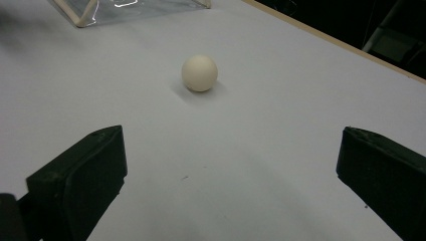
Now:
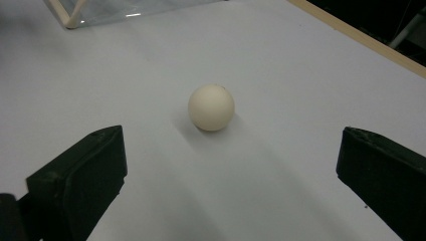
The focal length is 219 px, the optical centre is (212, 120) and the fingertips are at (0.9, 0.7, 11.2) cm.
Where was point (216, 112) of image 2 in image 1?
[203, 76]
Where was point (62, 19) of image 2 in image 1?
[73, 20]
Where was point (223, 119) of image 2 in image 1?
[209, 81]
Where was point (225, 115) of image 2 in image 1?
[210, 77]
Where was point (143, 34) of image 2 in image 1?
[141, 32]
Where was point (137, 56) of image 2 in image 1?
[138, 46]
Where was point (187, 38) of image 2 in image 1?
[178, 34]
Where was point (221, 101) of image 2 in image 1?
[207, 66]
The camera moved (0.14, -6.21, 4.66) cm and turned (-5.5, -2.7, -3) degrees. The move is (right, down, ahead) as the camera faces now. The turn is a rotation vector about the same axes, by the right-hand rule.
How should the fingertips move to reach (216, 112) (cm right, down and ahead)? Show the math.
Match in image 1: (203, 76)
Lens distortion: small
Without the rotation = (203, 76) rotated by (5.5, 2.7, 3) degrees = (216, 54)
Parallax in y = 54 - 112 = -58 px
Pixels from centre = 54 - 120 = -66 px
Depth = (focal length * move down - pixels from centre * move ahead) / parallax = (219 * (-6.21) - (-66) * 4.66) / (-58) = (-1359.99 - (-307.56)) / (-58) = -1052.43 / (-58) = 18.1 cm
Right of the camera = (x - centre x) * depth / focal length = (216 - 212) * 18.1 / 219 = 0.3 cm
Down from the camera = (y - centre y) * depth / focal length = (112 - 120) * 18.1 / 219 = -0.7 cm
Offset = (right, down, depth) - fingertips = (0.3, -0.7, 18.1) - (0.9, 0.7, 11.2) = (-0.6, -1.4, 6.9) cm
Between the fingers? no
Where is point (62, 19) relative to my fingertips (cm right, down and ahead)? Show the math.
Match in image 1: (73, 20)
Lens distortion: small
Without the rotation = (73, 20) rotated by (5.5, 2.7, 3) degrees = (86, -11)
Parallax in y = -11 - 19 = -30 px
Pixels from centre = -11 - 120 = -131 px
Depth = (focal length * move down - pixels from centre * move ahead) / parallax = (219 * (-6.21) - (-131) * 4.66) / (-30) = (-1359.99 - (-610.46)) / (-30) = -749.53 / (-30) = 25.0 cm
Right of the camera: about -17.3 cm
Down from the camera: about -11.6 cm
Offset = (right, down, depth) - fingertips = (-17.3, -11.6, 25.0) - (0.9, 0.7, 11.2) = (-18.2, -12.3, 13.8) cm
Between the fingers? no
